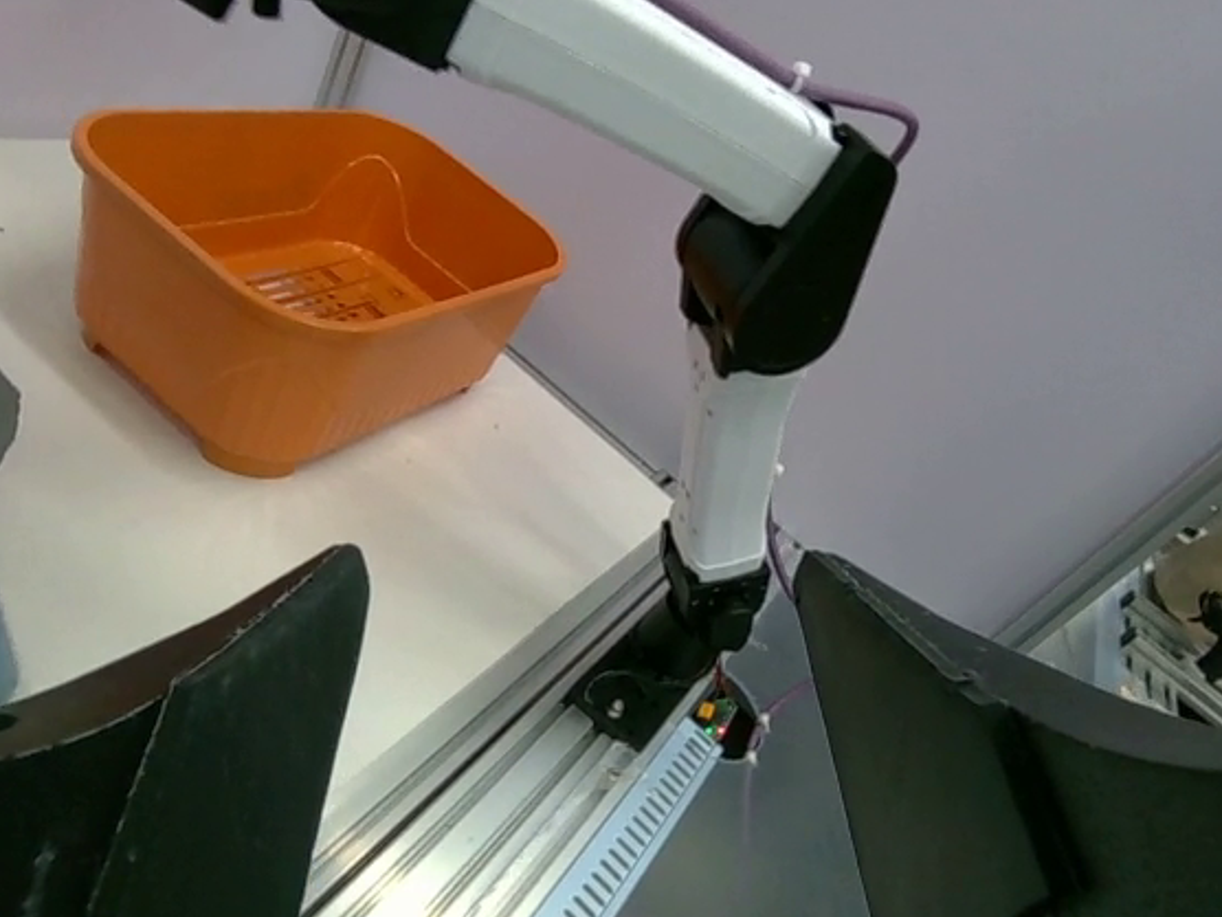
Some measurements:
How wide does the basket near (302,280) measure?
A) 174 mm B) 40 mm C) 364 mm D) 84 mm
C
